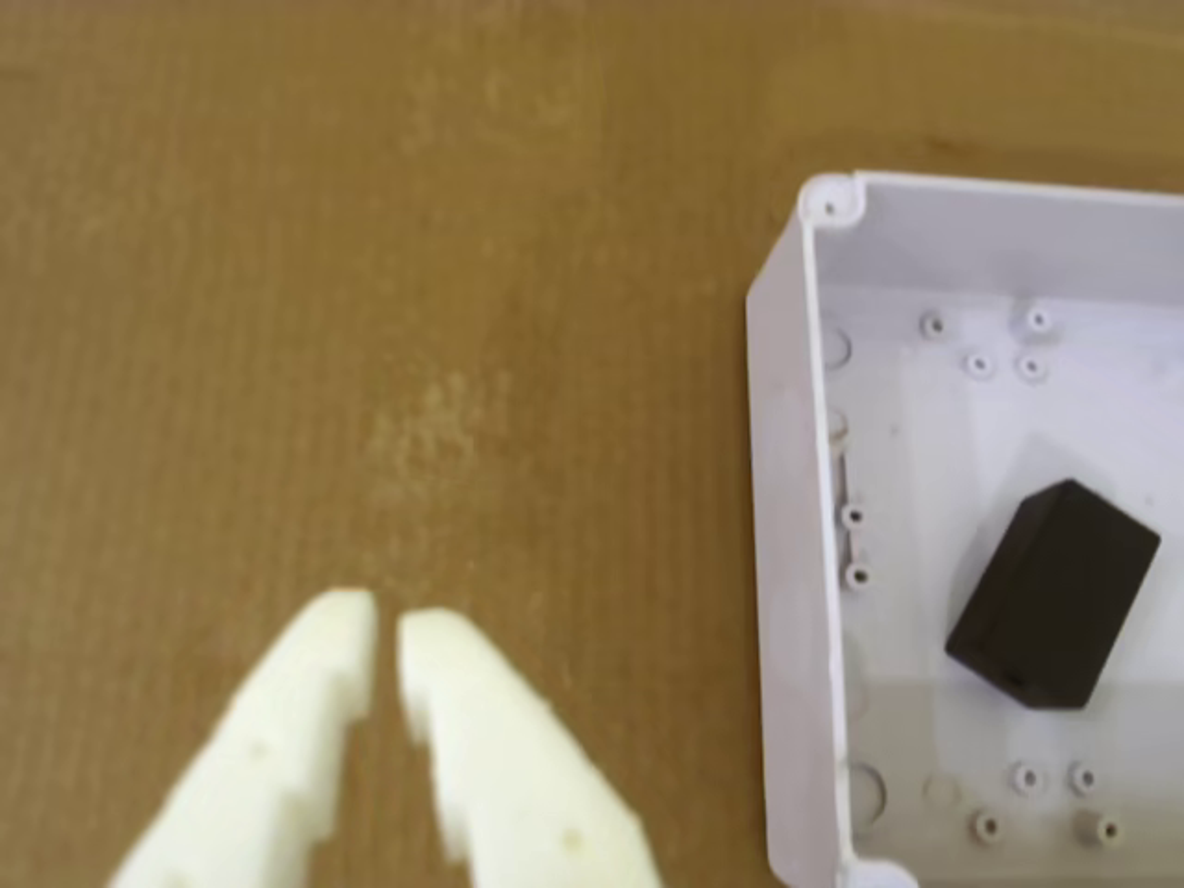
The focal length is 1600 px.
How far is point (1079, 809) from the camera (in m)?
0.254
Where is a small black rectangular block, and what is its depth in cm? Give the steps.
Location: (1055, 592)
Edge pixels: (1005, 692), (1108, 502)
Apparent span = sqrt((1108 - 1005)^2 + (692 - 502)^2) = 216 px
Actual span: about 3.4 cm
Depth = focal length * actual span / apparent span = 1600 * 3.4 / 216 = 25.2 cm
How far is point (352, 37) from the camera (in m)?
0.261
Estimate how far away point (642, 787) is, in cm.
25.3
